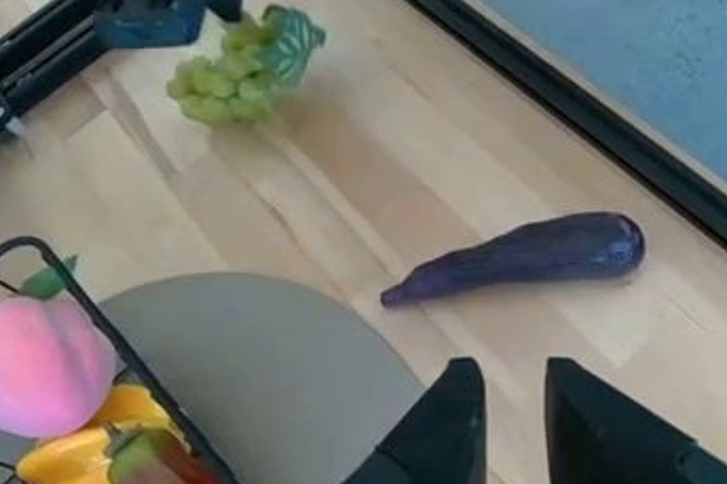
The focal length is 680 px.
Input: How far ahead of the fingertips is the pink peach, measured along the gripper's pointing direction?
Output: 21.6 cm.
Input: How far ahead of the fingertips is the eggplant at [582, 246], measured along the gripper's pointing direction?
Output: 28.7 cm.
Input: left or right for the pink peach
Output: Left.
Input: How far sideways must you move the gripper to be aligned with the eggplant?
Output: 7.0 cm to the right.
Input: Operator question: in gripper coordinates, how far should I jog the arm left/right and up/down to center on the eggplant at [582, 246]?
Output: 7.0 cm to the right and 7.2 cm down.
